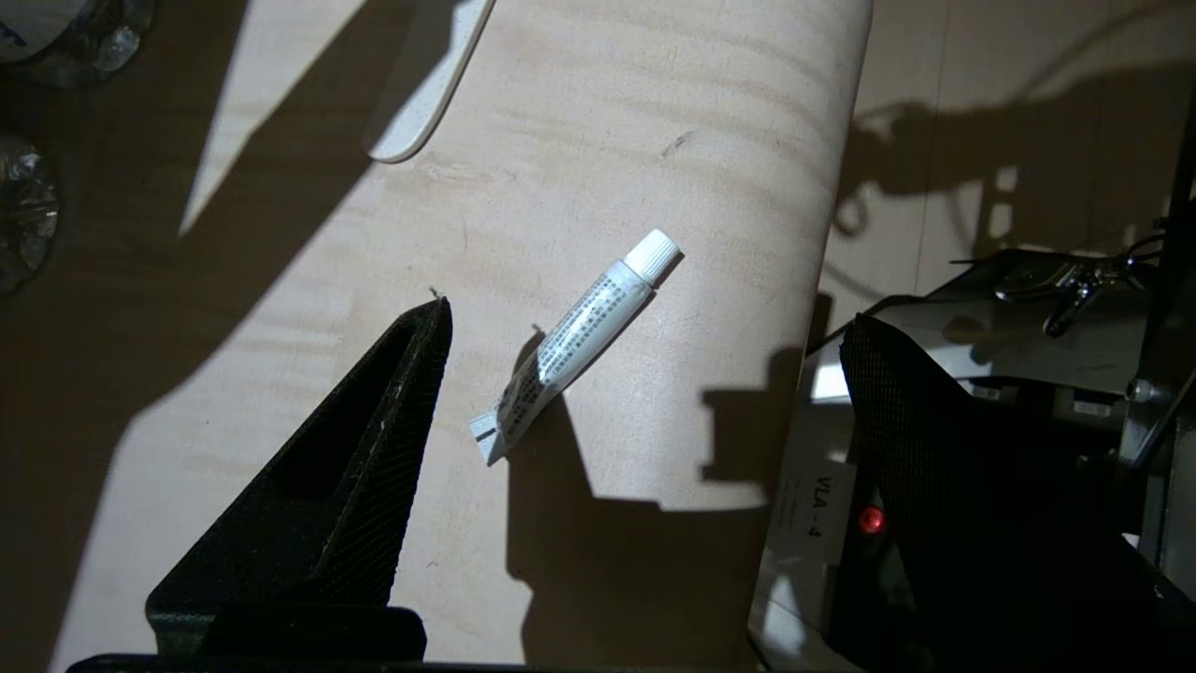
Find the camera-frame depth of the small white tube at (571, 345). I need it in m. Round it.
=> 0.16 m
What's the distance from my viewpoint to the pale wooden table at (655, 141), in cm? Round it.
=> 17 cm
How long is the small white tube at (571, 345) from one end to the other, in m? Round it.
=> 0.07 m
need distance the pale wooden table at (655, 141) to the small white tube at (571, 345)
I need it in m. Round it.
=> 0.06 m
